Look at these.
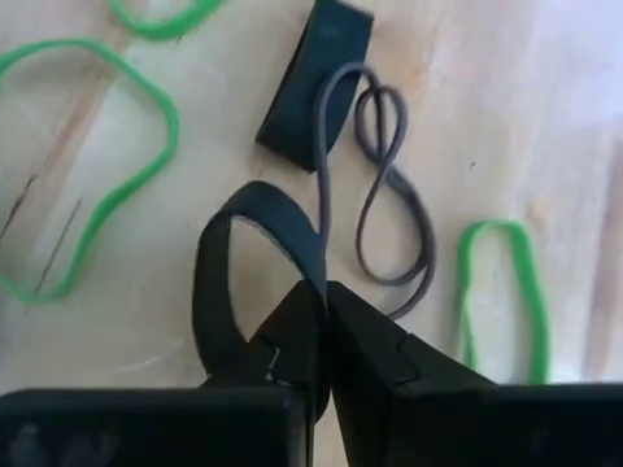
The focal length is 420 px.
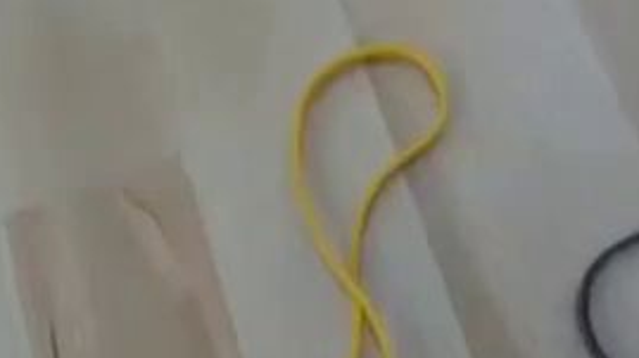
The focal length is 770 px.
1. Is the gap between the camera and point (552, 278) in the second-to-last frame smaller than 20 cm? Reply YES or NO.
YES
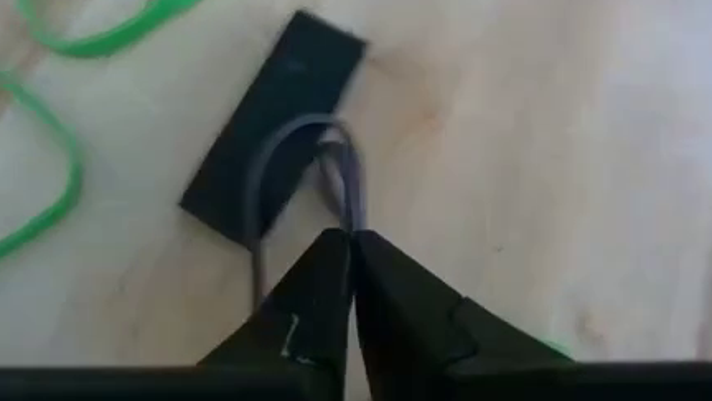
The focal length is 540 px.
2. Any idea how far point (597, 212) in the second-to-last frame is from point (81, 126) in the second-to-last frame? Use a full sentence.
The distance from point (597, 212) in the second-to-last frame to point (81, 126) in the second-to-last frame is 11.2 cm.
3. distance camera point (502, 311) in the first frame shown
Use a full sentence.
The camera depth at point (502, 311) in the first frame shown is 14.5 cm.
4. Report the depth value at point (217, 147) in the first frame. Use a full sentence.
The range from the camera to point (217, 147) in the first frame is 11.8 cm.
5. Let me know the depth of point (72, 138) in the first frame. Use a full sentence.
Point (72, 138) in the first frame appears at a camera distance of 10.5 cm.
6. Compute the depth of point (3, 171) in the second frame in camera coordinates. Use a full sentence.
Point (3, 171) in the second frame appears at a camera distance of 17.2 cm.
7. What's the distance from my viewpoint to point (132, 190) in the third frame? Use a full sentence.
The distance from the camera to point (132, 190) in the third frame is 11.1 cm.
